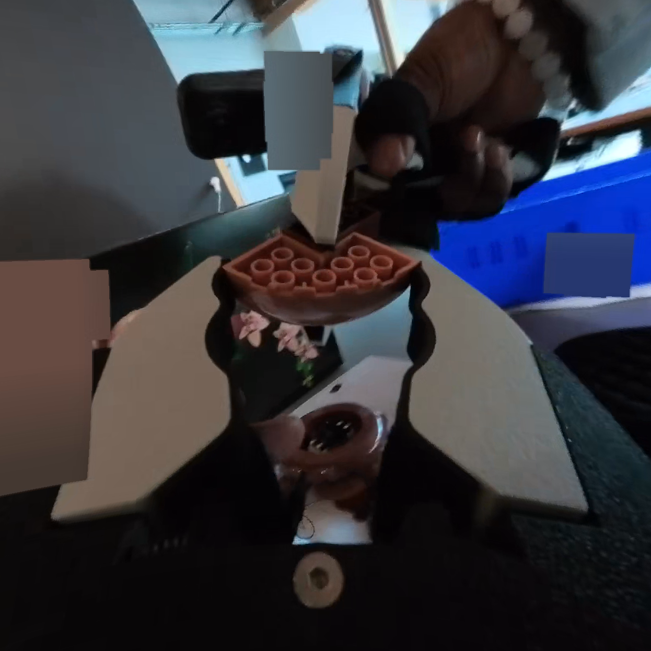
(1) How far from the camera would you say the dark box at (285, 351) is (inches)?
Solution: 15.8
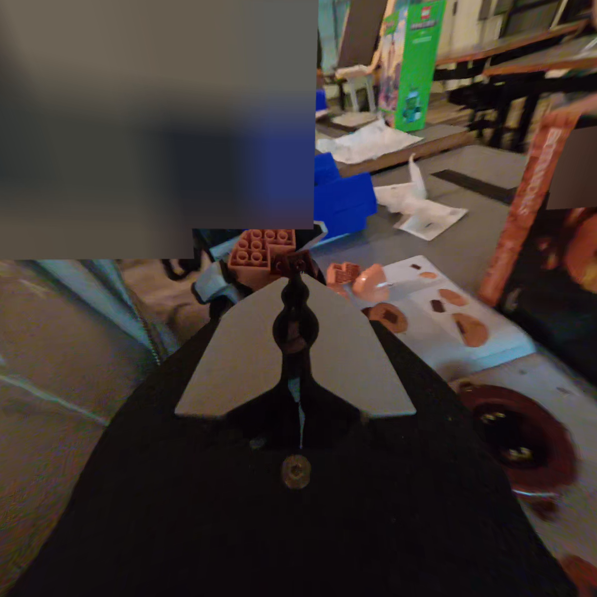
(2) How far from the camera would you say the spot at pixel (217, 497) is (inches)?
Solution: 1.8
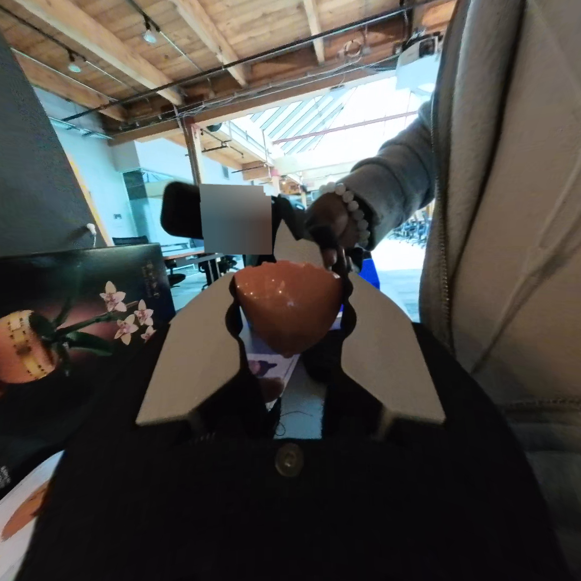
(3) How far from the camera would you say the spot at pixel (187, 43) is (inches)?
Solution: 127.2
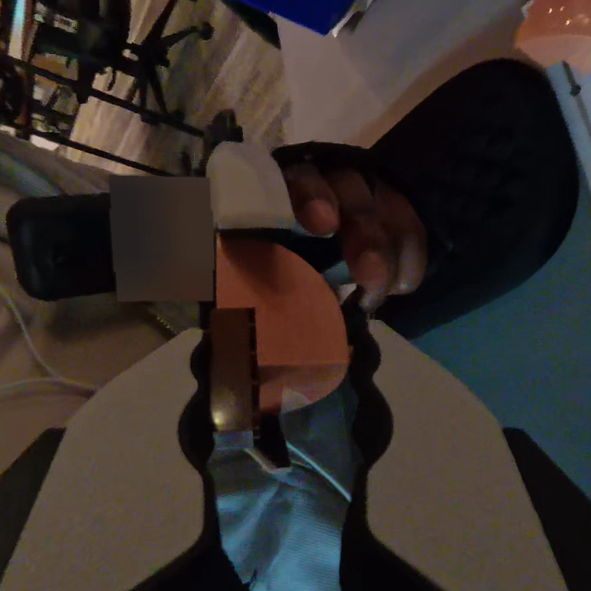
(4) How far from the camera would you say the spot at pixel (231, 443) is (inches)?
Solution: 5.0
